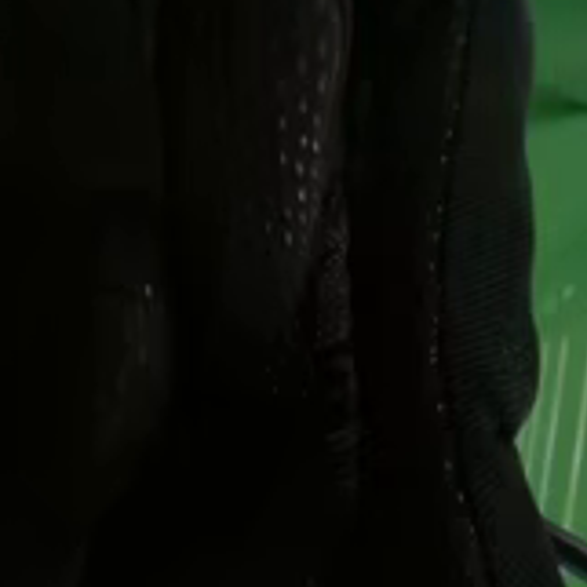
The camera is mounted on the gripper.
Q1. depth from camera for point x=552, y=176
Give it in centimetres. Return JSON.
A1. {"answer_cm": 115.3}

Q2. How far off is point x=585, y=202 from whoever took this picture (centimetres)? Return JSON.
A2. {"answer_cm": 112.5}

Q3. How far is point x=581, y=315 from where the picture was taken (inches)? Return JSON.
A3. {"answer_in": 44.1}

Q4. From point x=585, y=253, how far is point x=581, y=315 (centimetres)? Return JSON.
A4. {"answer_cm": 9.3}

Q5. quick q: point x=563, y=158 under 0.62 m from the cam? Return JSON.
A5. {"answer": false}

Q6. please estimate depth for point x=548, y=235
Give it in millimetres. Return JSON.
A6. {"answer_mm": 1152}

